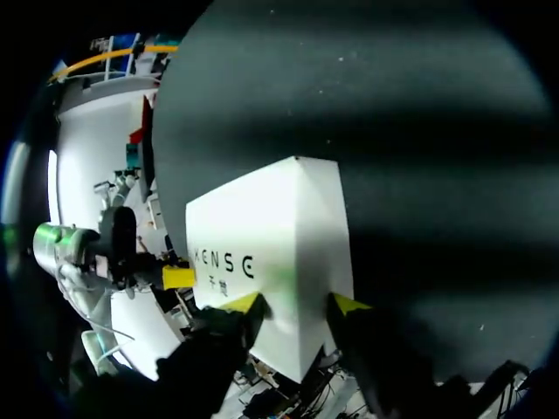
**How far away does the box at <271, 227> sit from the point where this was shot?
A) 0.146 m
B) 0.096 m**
B

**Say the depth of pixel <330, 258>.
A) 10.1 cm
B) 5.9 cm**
A

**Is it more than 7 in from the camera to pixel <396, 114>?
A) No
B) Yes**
A

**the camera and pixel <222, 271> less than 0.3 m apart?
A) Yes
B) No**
A

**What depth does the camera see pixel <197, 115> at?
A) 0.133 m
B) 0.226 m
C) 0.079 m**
B

